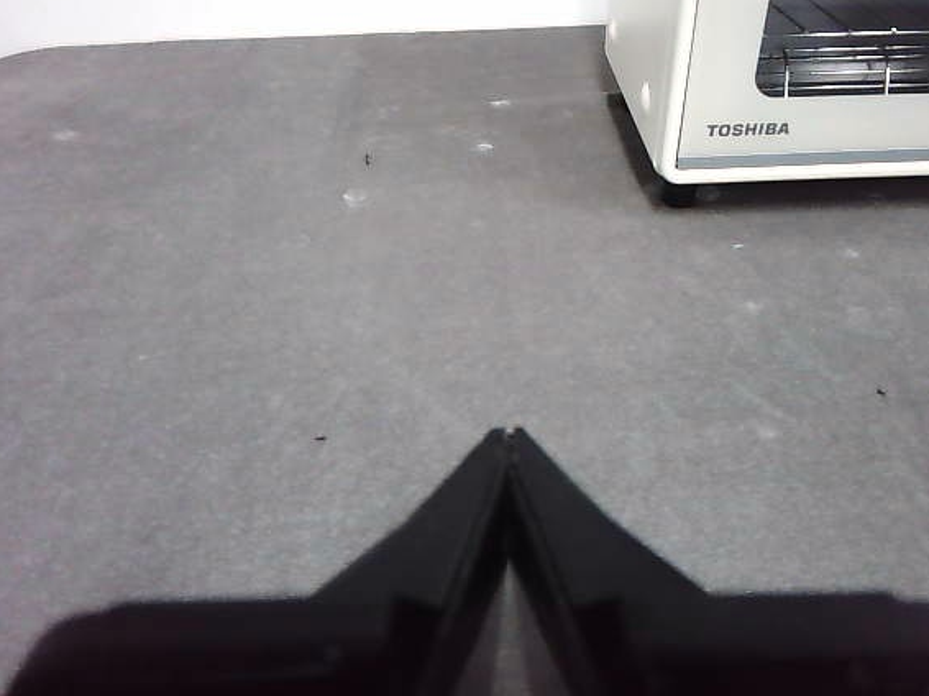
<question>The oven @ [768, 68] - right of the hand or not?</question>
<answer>yep</answer>
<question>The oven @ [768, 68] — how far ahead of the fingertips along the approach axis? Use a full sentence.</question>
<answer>Along the tool axis, the oven @ [768, 68] sits beyond the tool tip by 268 millimeters.</answer>
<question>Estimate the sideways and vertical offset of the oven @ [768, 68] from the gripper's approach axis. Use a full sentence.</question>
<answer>To line the gripper up with the oven @ [768, 68] in its own frame, it should move 124 millimeters right and 51 millimeters up.</answer>
